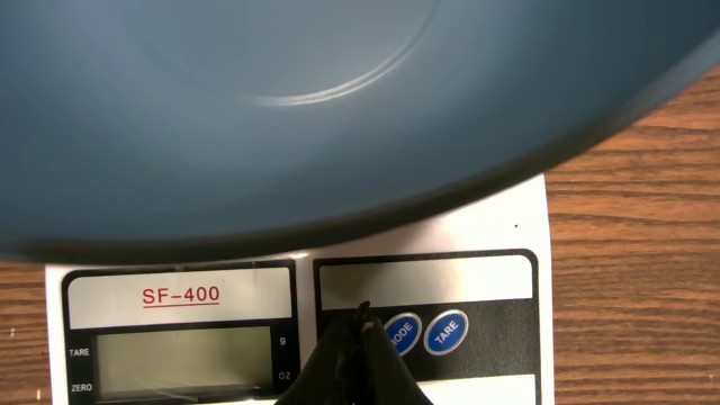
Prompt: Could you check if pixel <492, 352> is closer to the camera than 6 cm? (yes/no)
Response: No.

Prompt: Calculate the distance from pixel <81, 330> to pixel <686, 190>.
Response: The distance is about 212 mm.

